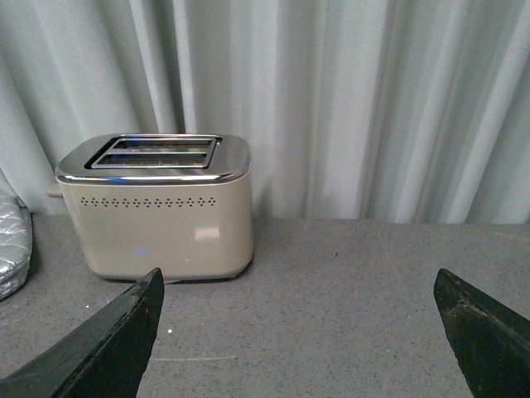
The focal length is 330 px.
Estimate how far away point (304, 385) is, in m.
0.36
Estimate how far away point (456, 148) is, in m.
0.59
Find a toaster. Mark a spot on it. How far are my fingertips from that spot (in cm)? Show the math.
Where the fingertips would meet: at (291, 277), depth ≈ 10.0 cm
Toaster: at (162, 201), depth ≈ 40.6 cm
Ahead = object depth - fingertip depth = 40.6 - 10.0 = 30.6 cm
Right of the fingertips ≈ -13.5 cm
Down from the fingertips ≈ -2.5 cm
Distance = √(ahead² + right² + down²) = √(30.6² + (-13.5)² + (-2.5)²) = 33.5 cm
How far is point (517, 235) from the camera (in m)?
0.60
